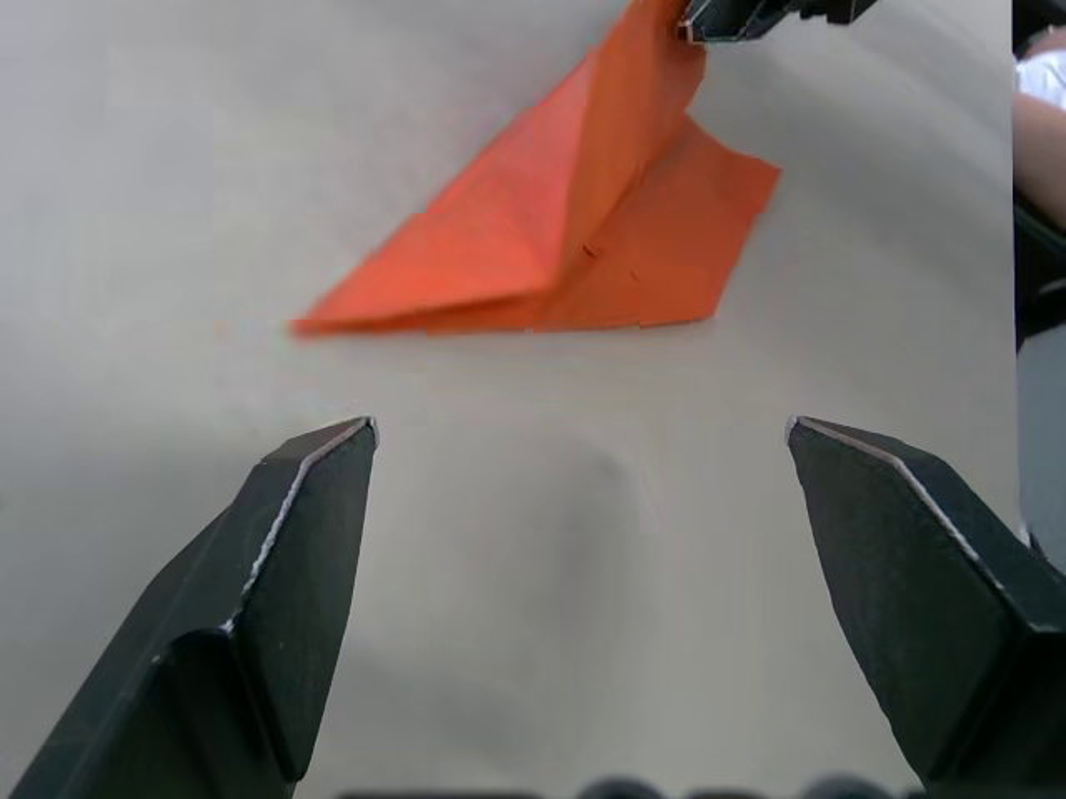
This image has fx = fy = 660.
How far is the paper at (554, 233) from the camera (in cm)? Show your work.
Physical size ≈ 6.4 cm
Edges: (480, 155), (642, 325)
Apparent size = √((642 − 480)² + (325 − 155)²) = 235 px
Distance = focal length × physical size ÷ apparent size = 660 × 6.4 ÷ 235 = 18.0 cm
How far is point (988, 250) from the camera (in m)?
0.262
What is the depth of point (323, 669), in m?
0.075
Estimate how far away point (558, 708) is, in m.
0.116
